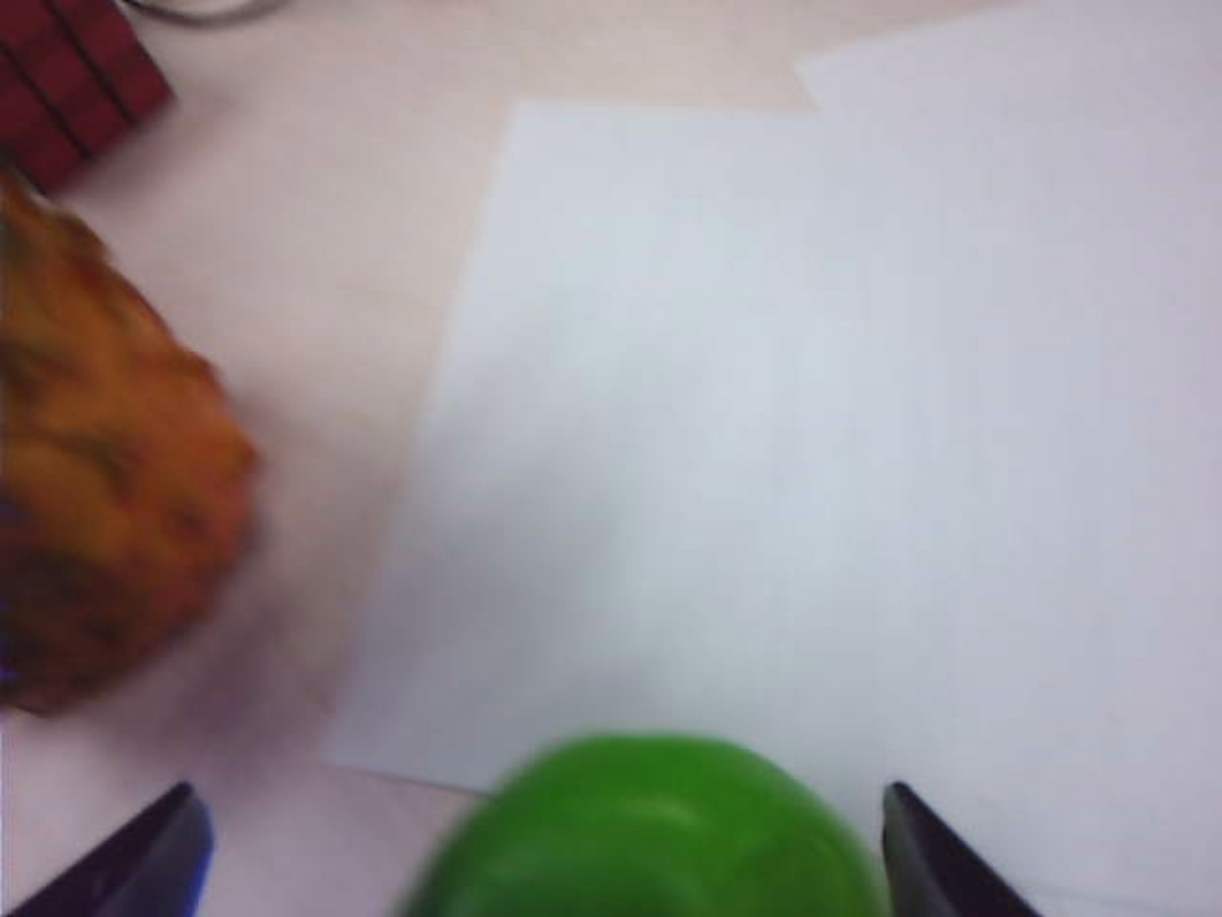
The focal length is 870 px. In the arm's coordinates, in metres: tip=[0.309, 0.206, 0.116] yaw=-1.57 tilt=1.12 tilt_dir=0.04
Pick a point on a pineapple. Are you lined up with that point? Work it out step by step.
Pineapple: pixel (125, 453)
Going straight down, the gripper lands at: (621, 894)
Gap right in the image ≈ -0.085 m
Gap up in the image ≈ 0.064 m
Image right, in the arm's axes = (cos(yaw), sin(yaw)) = (cos(-1.57), sin(-1.57)) = (0.001, -1.000)
Image up, in the arm's axes = (-sin(yaw), cos(yaw)) = (1.000, 0.001)
Move = gap right × image right + gap up × image up = -0.085 × (0.001, -1.000) + 0.064 × (1.000, 0.001) = (0.064, 0.085) m
Goal = tip + move = (0.309, 0.206) + (0.064, 0.085) = (0.373, 0.291) m
Distance to move = √(0.064² + 0.085²) = 0.106 m
Lined up (within 0.02 m)? 0.106 ≥ 0.02, so no
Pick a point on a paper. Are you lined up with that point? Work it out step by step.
Paper: pixel (816, 459)
Going straight down, the gripper lands at: (621, 894)
Gap right in the image ≈ 0.047 m
Gap up in the image ≈ 0.096 m
Image right, in the arm's axes = (cos(yaw), sin(yaw)) = (cos(-1.57), sin(-1.57)) = (0.001, -1.000)
Image up, in the arm's axes = (-sin(yaw), cos(yaw)) = (1.000, 0.001)
Move = gap right × image right + gap up × image up = 0.047 × (0.001, -1.000) + 0.096 × (1.000, 0.001) = (0.096, -0.047) m
Goal = tip + move = (0.309, 0.206) + (0.096, -0.047) = (0.405, 0.159) m
Distance to move = √(0.096² + (-0.047)²) = 0.107 m
Lined up (within 0.02 m)? 0.107 ≥ 0.02, so no
